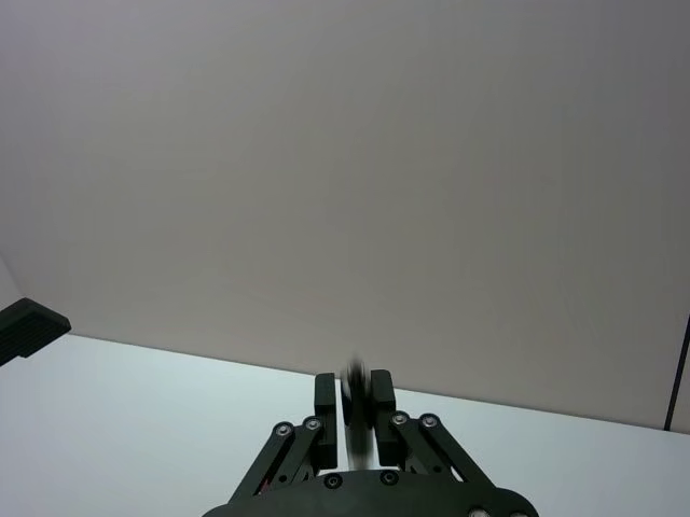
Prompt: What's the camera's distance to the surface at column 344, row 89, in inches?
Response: 14.9 inches

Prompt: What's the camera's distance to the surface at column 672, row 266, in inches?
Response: 13.3 inches

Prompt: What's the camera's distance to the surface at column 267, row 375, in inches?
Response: 23.0 inches

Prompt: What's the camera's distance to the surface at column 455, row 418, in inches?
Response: 18.2 inches

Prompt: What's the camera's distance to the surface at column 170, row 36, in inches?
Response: 16.7 inches

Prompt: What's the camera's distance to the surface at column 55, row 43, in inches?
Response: 19.1 inches

